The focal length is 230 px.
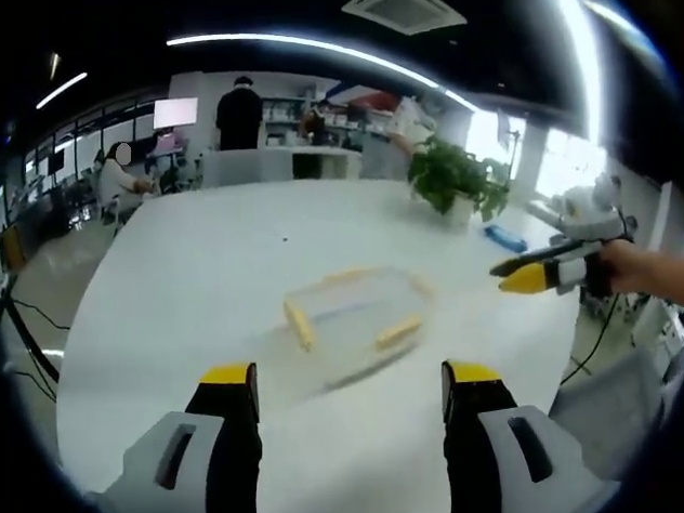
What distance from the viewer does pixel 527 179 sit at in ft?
9.967

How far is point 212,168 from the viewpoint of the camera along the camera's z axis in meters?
0.826

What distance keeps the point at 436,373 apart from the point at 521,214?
159.9cm

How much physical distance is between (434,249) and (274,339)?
0.449 m

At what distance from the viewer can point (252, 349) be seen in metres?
0.257

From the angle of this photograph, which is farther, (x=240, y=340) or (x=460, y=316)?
(x=460, y=316)

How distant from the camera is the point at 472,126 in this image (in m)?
3.761

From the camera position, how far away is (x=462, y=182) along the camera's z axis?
626 mm

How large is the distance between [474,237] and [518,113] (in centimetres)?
449.3

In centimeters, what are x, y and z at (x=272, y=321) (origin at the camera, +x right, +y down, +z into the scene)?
(-9.8, 9.1, 30.2)

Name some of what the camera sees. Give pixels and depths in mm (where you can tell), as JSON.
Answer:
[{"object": "wall monitor", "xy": [175, 112]}, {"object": "broad white round counter", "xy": [193, 279], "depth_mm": 353}, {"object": "green potted plant", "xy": [457, 175], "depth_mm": 613}]

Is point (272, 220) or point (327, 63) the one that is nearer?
point (272, 220)

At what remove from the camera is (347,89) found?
3736mm

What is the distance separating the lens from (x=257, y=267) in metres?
0.410

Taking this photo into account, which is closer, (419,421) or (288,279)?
(419,421)

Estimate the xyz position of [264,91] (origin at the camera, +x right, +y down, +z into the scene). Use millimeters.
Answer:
(-1402, -2928, 3146)

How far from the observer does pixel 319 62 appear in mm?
3012

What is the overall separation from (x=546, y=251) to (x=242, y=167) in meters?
1.060
